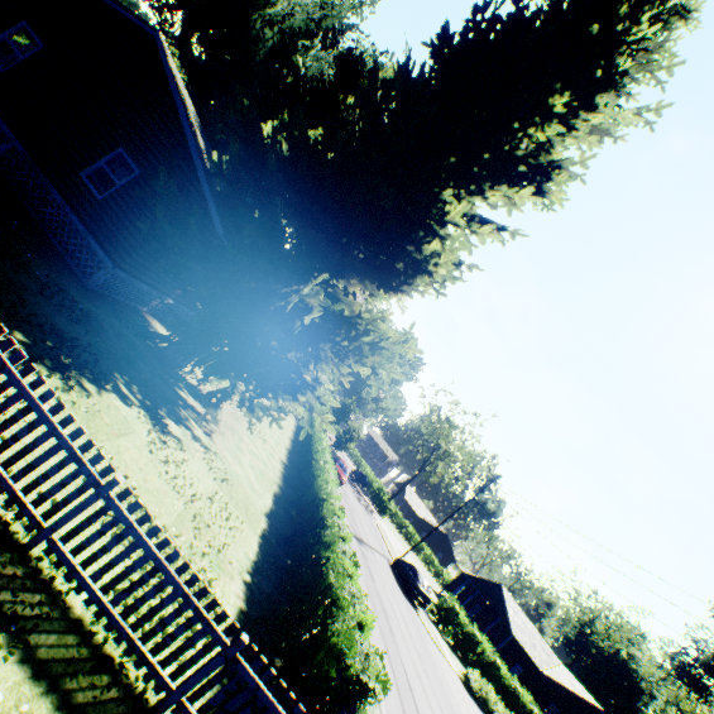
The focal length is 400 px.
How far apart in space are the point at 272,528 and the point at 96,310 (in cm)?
869

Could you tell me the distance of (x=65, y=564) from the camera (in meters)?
4.75

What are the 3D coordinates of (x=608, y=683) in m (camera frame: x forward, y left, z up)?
(58.25, -36.15, -46.99)

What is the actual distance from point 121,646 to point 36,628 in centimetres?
117

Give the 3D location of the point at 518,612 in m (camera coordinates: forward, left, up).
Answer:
(40.38, -16.12, -25.54)

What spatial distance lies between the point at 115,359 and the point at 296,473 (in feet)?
45.9

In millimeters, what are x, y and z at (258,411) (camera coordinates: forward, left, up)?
(12244, 3018, -1660)

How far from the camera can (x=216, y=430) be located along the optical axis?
14.8 m

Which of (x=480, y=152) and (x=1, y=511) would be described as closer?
(x=1, y=511)

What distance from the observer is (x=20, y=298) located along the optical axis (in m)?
8.50

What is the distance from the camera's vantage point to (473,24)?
13.4m

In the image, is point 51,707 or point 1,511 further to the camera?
point 1,511

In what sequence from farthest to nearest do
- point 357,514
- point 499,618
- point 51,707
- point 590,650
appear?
point 590,650 > point 499,618 > point 357,514 > point 51,707

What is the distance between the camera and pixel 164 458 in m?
9.50

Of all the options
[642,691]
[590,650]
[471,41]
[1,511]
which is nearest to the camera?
[1,511]

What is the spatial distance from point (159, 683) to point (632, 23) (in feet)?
69.6

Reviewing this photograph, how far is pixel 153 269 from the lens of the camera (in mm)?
14608

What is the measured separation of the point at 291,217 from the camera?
44.6 ft

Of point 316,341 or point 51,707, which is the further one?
point 316,341

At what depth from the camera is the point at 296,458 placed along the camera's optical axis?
26415 mm

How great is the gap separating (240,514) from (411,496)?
73.2m

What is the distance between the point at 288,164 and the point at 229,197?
2.25 metres

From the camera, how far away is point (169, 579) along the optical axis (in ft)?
16.0
